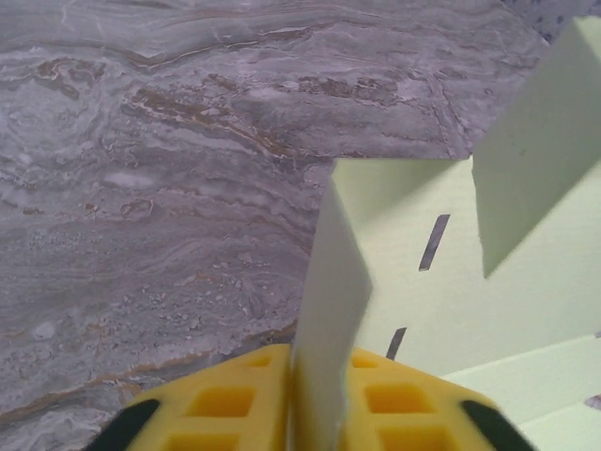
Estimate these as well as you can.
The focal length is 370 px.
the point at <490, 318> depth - 6.0 inches
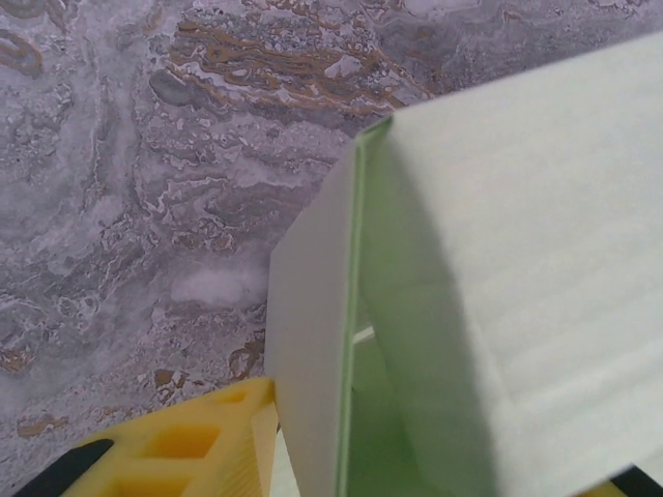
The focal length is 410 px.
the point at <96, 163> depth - 5.1 inches
